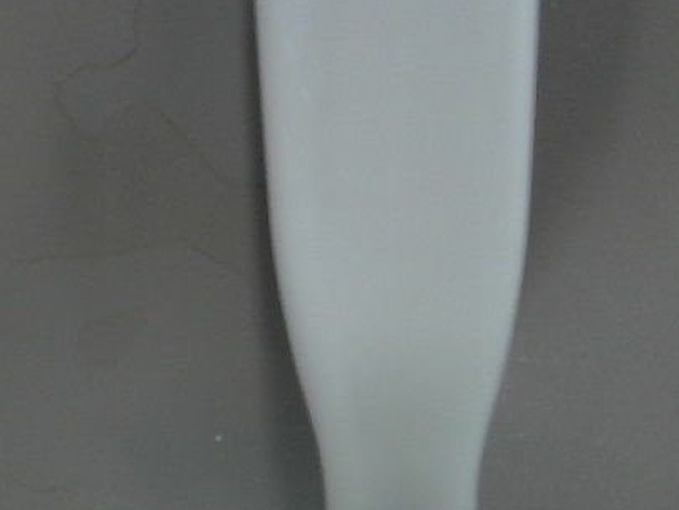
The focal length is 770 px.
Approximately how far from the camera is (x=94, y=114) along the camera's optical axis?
0.20 metres

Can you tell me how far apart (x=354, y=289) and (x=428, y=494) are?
4.0 centimetres

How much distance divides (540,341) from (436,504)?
8.9 cm

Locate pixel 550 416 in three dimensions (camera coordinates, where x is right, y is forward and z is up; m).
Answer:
(0.061, 0.225, -0.047)

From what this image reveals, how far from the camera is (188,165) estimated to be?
20.3 cm

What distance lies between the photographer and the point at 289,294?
0.14 m

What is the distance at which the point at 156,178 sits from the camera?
0.670 feet

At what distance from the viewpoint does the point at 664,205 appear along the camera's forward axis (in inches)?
8.17

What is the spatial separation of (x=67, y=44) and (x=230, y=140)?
4.7 centimetres

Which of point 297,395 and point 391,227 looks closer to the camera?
point 391,227

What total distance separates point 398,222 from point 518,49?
0.04 meters

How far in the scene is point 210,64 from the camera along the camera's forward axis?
0.20 meters

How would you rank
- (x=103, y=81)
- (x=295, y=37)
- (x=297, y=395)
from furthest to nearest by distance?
(x=297, y=395)
(x=103, y=81)
(x=295, y=37)

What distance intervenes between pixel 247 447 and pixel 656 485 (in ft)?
0.40

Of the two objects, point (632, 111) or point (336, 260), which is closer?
point (336, 260)

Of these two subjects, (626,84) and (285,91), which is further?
(626,84)

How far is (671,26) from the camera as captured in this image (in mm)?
194

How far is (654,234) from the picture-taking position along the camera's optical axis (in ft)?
0.69

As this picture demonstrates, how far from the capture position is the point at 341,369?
0.14m

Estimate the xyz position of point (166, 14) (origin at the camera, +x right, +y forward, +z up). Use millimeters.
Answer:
(-43, 192, 60)

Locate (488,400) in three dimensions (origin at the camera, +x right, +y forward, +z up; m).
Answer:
(0.028, 0.144, -0.027)

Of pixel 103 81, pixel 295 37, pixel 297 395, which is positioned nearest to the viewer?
pixel 295 37

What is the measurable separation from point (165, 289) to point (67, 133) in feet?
0.16
